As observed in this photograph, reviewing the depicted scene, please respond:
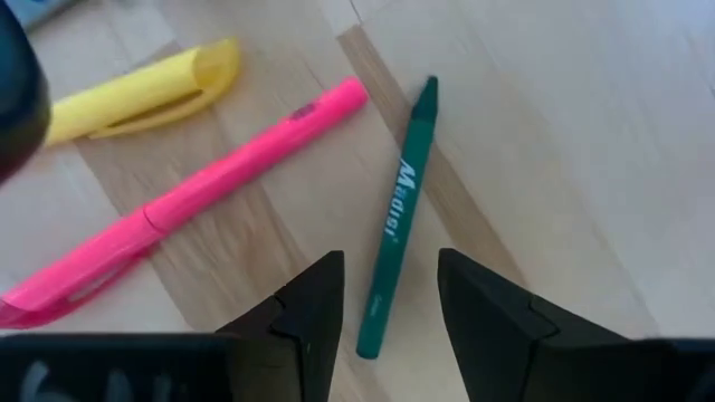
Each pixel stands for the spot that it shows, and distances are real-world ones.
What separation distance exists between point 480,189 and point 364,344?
62mm

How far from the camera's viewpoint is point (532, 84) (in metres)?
0.111

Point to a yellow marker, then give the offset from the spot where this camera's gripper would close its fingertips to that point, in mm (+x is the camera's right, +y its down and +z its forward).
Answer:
(134, 95), offset (-77, -51, -4)

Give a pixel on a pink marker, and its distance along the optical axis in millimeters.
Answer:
(179, 201), 110 millimeters

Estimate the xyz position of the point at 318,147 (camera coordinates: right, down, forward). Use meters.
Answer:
(-0.013, -0.018, 0.115)

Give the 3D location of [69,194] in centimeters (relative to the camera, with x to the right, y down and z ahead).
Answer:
(-9.6, -0.3, 11.8)

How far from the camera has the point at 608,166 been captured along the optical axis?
0.371 ft

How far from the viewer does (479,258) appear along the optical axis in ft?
0.382

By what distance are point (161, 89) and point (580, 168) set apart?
0.130 m

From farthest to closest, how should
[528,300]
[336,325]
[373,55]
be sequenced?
[373,55] → [336,325] → [528,300]

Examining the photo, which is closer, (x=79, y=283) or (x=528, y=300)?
(x=528, y=300)

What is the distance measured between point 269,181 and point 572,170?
0.315 ft

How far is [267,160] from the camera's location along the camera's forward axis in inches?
4.41

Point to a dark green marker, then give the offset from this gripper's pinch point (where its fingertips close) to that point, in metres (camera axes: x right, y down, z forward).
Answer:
(397, 229), offset (0.001, -0.011, 0.001)

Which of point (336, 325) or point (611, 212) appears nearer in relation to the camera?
point (336, 325)

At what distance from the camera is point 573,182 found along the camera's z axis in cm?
11.4

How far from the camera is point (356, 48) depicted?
112 mm

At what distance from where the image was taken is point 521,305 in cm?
6.9

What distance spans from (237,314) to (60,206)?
0.069 meters

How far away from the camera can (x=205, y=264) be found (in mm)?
119
